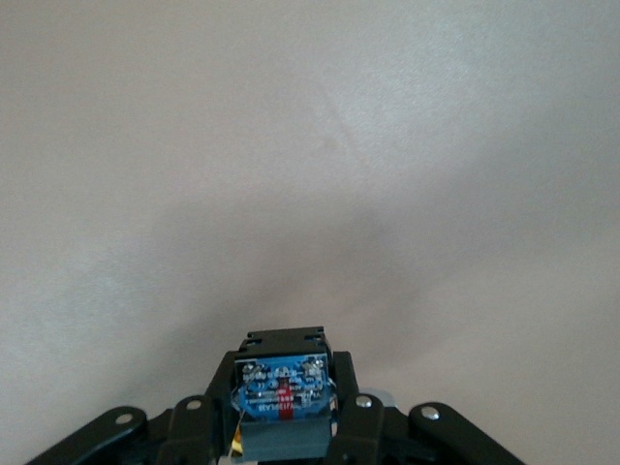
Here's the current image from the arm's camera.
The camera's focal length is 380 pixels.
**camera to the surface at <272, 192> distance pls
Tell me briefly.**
Estimated at 0.222 metres.

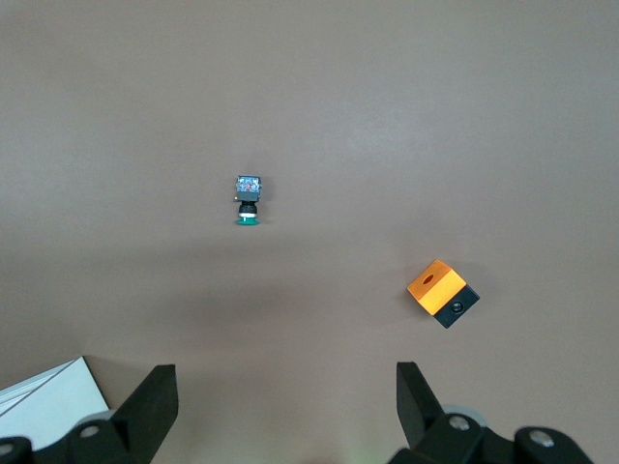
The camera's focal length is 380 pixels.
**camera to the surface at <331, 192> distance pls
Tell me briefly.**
Estimated at 0.620 metres.

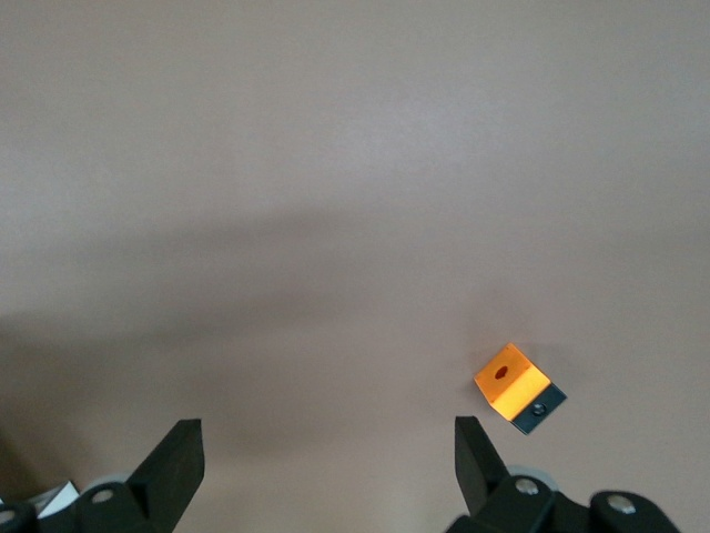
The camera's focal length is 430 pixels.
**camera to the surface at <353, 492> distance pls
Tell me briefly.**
Estimated at 0.628 metres.

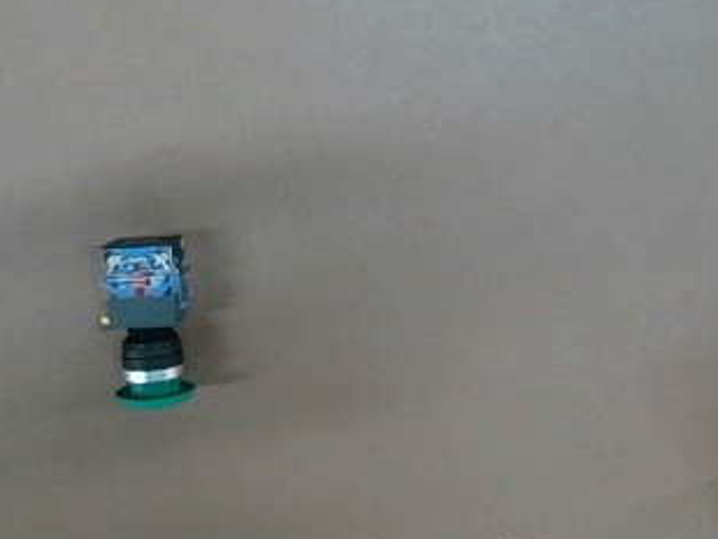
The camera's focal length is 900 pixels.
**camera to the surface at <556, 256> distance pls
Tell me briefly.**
Estimated at 0.426 metres.

